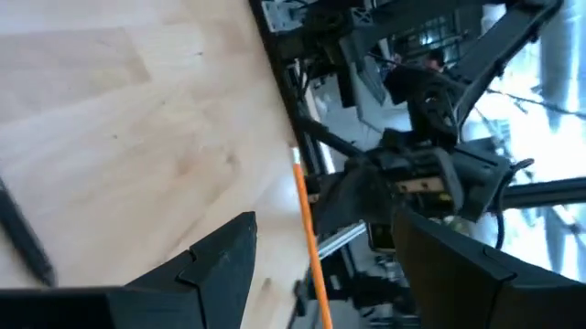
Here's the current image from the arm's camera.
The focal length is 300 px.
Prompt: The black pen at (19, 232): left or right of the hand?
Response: My answer: left.

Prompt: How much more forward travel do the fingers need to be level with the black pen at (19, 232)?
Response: 1.9 in along the approach axis.

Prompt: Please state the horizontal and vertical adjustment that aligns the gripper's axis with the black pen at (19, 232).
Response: Shift 6.6 in to the left and 1.4 in down.

